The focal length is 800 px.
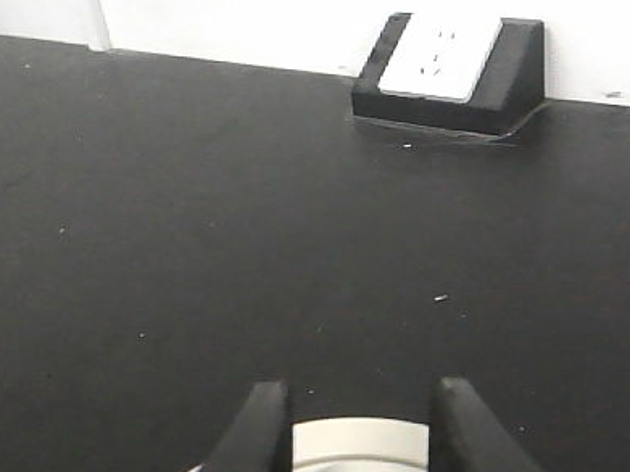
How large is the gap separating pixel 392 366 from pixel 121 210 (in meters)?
0.294

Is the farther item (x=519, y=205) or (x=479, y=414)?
(x=519, y=205)

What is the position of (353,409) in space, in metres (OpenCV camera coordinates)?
(0.019, 0.086, 0.391)

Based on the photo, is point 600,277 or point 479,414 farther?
point 600,277

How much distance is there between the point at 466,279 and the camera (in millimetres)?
473

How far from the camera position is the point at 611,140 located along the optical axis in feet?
1.983

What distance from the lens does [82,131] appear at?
779 millimetres

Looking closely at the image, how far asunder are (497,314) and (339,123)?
0.318 m

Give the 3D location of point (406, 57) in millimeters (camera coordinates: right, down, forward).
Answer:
(80, -156, 690)

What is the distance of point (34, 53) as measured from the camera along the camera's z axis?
40.92 inches

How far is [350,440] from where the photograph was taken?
14.7 centimetres

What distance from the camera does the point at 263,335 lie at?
0.453 meters

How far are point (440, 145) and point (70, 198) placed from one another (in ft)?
0.987

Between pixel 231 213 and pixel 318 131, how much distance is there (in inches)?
5.83

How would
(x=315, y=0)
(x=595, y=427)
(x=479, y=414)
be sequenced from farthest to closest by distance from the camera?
(x=315, y=0)
(x=595, y=427)
(x=479, y=414)

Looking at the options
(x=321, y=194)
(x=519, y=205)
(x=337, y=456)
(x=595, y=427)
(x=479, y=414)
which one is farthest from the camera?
(x=321, y=194)

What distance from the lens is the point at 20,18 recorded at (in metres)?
1.107

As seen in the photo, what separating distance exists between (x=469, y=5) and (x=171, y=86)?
0.334 metres

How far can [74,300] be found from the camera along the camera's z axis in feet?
1.690

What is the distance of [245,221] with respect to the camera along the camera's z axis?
0.575 meters

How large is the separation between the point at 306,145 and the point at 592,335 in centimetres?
33.0

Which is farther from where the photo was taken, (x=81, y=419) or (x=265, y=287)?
(x=265, y=287)

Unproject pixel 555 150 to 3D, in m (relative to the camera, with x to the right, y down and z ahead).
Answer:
(0.184, -0.066, 0.602)
